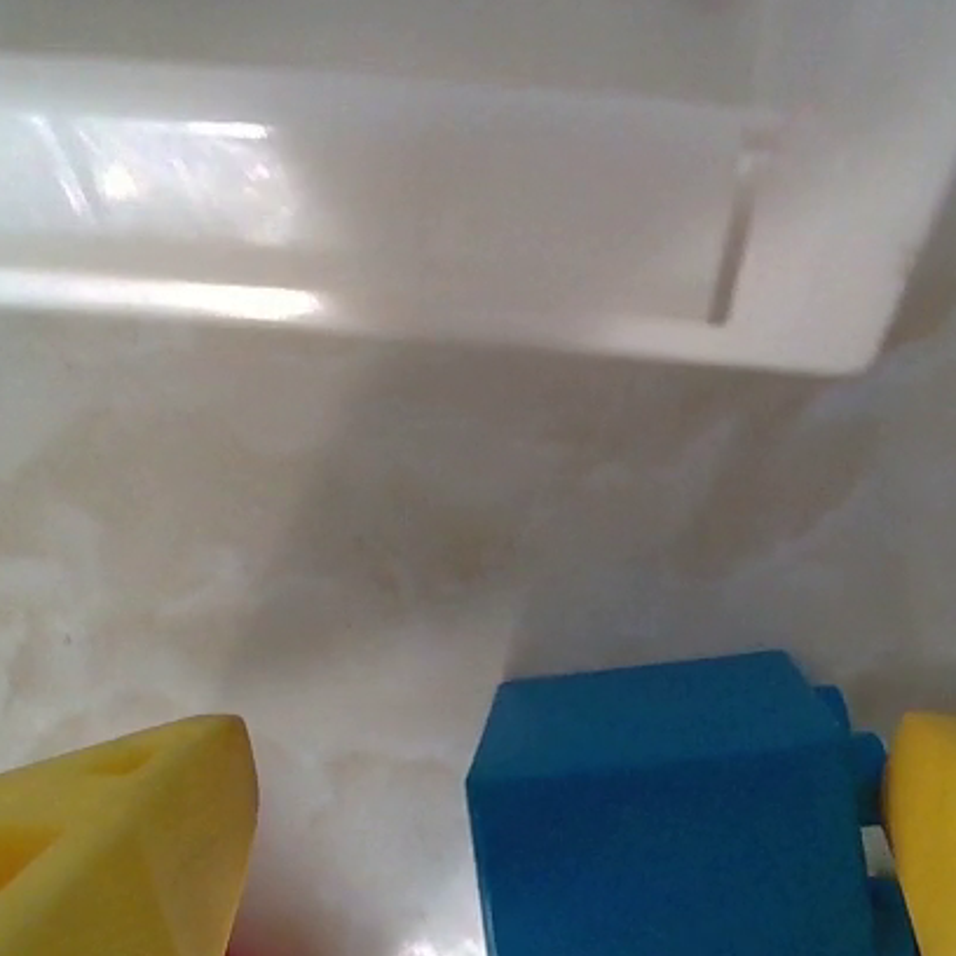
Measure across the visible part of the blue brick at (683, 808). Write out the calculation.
Actual size ≈ 4.3 cm
Opposite edges: (469, 808), (875, 808)
Size in the image = 875 - 469 = 406 px
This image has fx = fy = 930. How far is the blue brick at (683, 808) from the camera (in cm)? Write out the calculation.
Distance = focal length · actual size / size in the image = 930 · 4.3 / 406 = 9.8 cm
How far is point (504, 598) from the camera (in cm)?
12.3
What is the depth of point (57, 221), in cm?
8.7
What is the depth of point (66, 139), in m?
0.080
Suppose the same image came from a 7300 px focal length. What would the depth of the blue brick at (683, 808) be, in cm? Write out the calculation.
Distance = focal length · actual size / size in the image = 7300 · 4.3 / 406 = 77.3 cm
